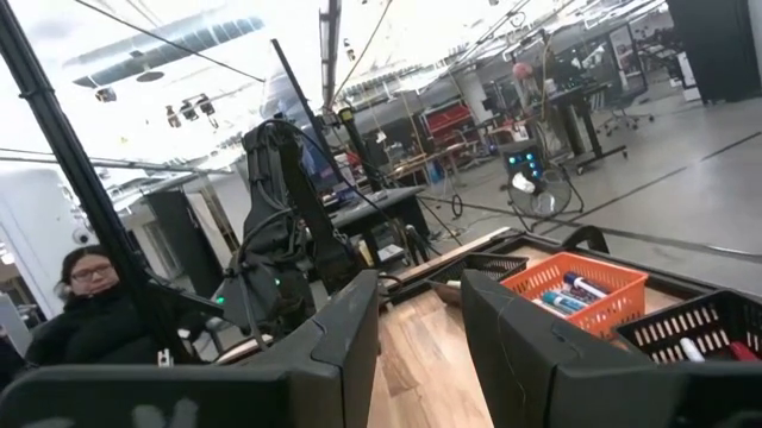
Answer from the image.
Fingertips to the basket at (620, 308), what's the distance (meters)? ~0.397 meters
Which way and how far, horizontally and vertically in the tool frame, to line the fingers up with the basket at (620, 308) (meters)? Right by 0.245 meters and down by 0.182 meters
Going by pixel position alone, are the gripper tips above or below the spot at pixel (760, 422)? Above
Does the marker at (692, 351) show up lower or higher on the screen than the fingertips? Lower
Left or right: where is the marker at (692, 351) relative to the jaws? Right
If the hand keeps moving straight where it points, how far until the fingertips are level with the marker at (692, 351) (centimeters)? ~17.3 centimeters
